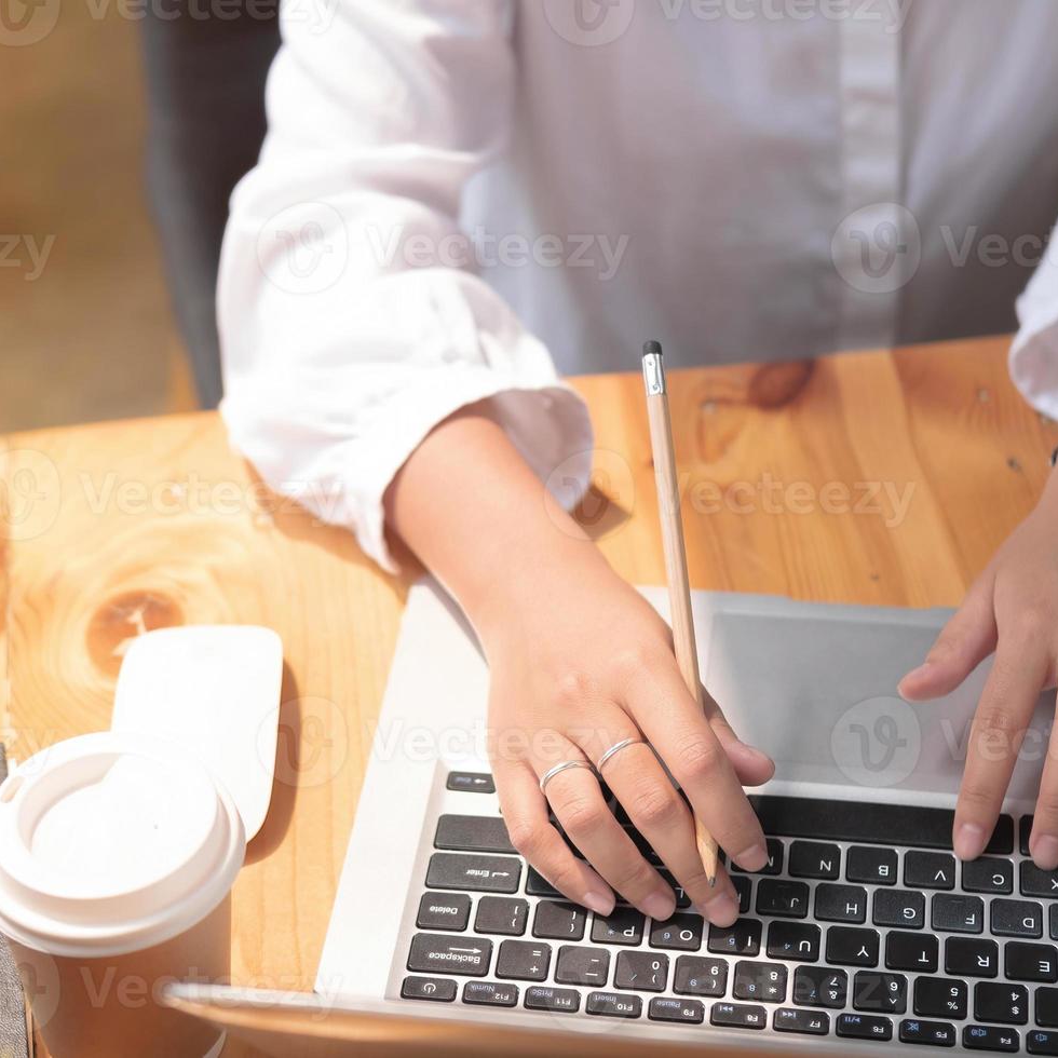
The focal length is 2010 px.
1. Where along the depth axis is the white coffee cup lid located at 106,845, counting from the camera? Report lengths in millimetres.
Approximately 608 millimetres.
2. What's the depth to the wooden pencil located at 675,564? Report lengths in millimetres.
Roughly 675 millimetres.
